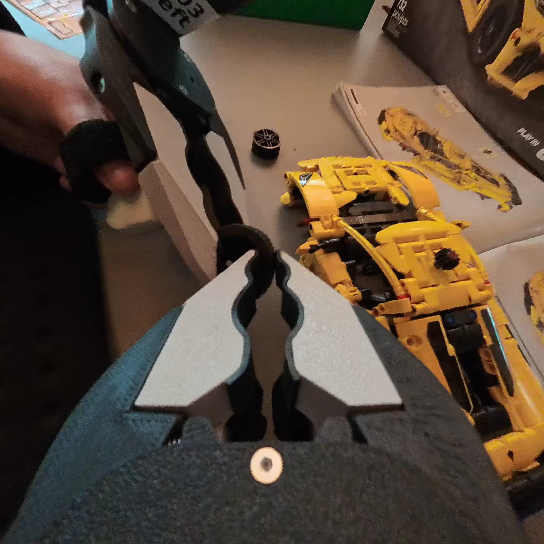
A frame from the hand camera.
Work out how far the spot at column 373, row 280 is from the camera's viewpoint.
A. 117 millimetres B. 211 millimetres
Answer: B.
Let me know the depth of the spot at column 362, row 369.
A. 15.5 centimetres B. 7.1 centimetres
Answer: B.
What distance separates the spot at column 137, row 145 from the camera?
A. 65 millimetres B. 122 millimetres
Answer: B.
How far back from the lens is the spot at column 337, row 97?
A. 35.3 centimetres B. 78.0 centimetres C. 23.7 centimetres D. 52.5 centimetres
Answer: A.
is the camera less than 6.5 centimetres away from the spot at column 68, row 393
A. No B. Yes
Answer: A.
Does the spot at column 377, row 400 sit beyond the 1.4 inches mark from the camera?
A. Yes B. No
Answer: A.
